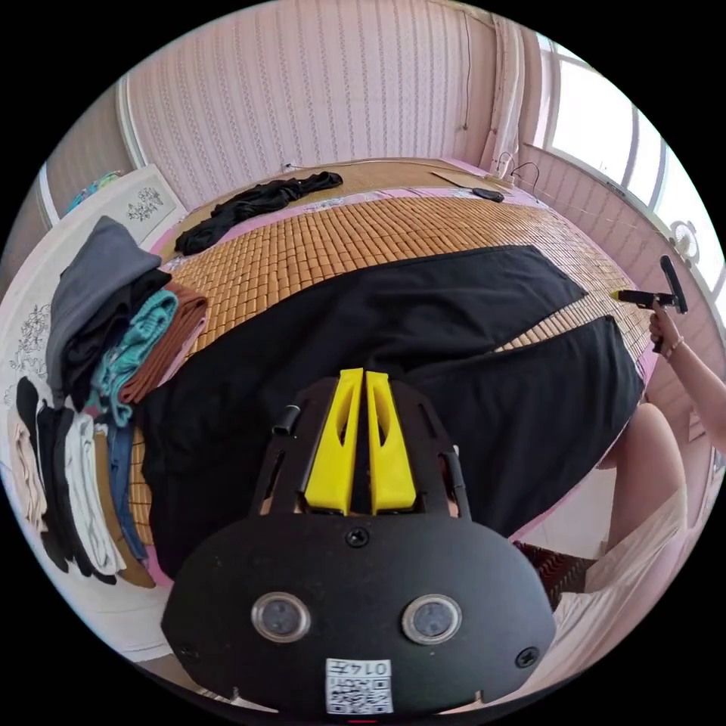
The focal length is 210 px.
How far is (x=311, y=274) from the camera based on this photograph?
45.3 centimetres

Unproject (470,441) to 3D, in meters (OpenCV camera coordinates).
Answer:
(0.141, 0.095, 0.256)

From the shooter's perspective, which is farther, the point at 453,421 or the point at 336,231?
the point at 336,231

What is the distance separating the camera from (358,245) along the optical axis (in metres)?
0.508

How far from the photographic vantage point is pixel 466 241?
1.687ft

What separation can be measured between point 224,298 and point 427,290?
48.2 cm

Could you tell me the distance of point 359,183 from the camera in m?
0.833

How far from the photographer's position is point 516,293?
0.396 m

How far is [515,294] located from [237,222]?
1052 mm

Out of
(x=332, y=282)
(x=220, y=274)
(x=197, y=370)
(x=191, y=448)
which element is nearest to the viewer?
(x=191, y=448)

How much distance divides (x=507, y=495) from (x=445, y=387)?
17.6 cm

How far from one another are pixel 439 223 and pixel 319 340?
0.578 metres

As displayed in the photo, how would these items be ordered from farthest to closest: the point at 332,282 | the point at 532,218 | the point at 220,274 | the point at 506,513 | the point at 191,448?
the point at 532,218
the point at 220,274
the point at 332,282
the point at 191,448
the point at 506,513

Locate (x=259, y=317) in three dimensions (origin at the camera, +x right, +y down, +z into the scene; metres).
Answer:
(-0.203, -0.101, 0.370)

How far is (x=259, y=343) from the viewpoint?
0.341 meters

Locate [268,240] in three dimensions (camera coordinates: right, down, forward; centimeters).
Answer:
(-31.2, -41.5, 56.9)

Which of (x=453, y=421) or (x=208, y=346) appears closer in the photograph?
(x=453, y=421)

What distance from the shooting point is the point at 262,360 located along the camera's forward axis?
32.3 centimetres

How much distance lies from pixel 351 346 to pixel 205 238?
85.8 centimetres

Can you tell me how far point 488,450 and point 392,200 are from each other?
879 mm

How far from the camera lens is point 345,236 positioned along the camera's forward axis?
0.539 meters

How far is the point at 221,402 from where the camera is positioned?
28.9 centimetres

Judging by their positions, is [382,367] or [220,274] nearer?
[382,367]
